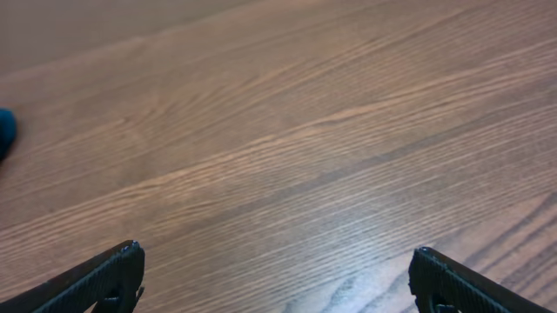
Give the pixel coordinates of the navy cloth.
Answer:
[3,132]

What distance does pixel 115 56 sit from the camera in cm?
49.0

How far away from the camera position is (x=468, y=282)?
68 millimetres

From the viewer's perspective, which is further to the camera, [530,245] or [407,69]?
[407,69]

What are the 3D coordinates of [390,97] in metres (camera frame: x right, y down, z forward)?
(0.126, -0.067, 0.321)

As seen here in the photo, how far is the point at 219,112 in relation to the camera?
0.349 metres

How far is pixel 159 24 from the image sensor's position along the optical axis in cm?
53.7

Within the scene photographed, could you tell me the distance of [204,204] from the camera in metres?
0.263

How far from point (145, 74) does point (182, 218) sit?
28.3 centimetres

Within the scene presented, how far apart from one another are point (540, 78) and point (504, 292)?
358 millimetres

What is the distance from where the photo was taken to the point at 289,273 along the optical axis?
0.212 meters

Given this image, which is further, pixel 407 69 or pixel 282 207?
pixel 407 69

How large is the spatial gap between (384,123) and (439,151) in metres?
0.061

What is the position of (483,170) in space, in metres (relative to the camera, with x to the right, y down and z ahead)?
(0.178, 0.012, 0.244)

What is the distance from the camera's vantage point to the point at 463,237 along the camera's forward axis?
21.1 centimetres

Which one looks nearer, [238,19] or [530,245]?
[530,245]

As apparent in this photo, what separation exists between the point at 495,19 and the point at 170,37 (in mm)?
515

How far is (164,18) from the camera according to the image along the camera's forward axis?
533 millimetres
